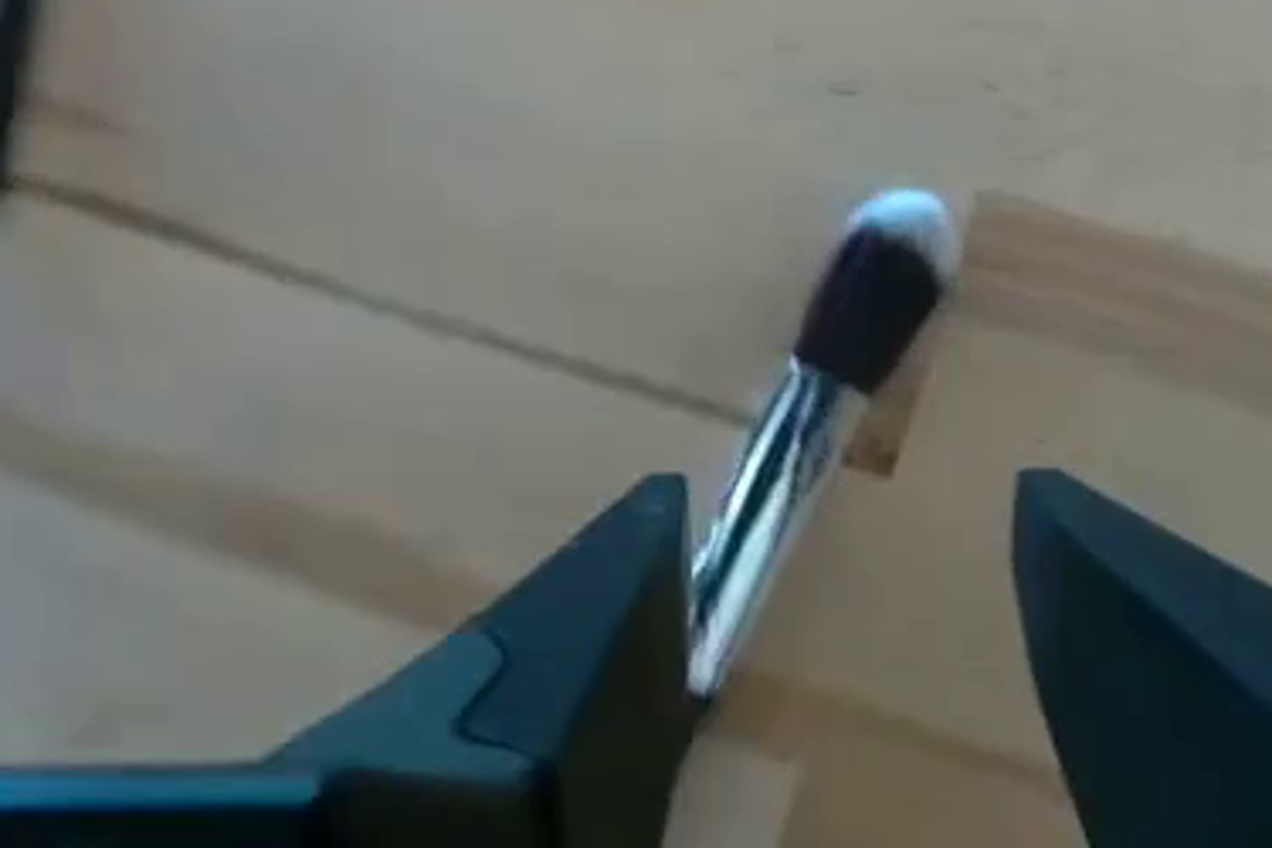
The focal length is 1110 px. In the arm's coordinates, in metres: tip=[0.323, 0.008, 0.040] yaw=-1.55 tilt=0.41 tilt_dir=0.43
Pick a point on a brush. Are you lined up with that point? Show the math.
Brush: pixel (890, 269)
Spot straight below the gripper: (902, 475)
Gap right in the picture ≈ -0.001 m
Gap up in the picture ≈ 0.029 m
Picture right, in the arm's axes = (cos(yaw), sin(yaw)) = (cos(-1.55), sin(-1.55)) = (0.021, -1.000)
Picture up, in the arm's axes = (-sin(yaw), cos(yaw)) = (1.000, 0.021)
Move = gap right * picture right + gap up * picture up = -0.001 * (0.021, -1.000) + 0.029 * (1.000, 0.021) = (0.029, 0.002) m
New position = tip + move = (0.323, 0.008) + (0.029, 0.002) = (0.352, 0.010) m
Length of the move = sqrt(0.029^2 + 0.002^2) = 0.029 m
Lined up (within 0.02 m)? 0.029 >= 0.02, so no
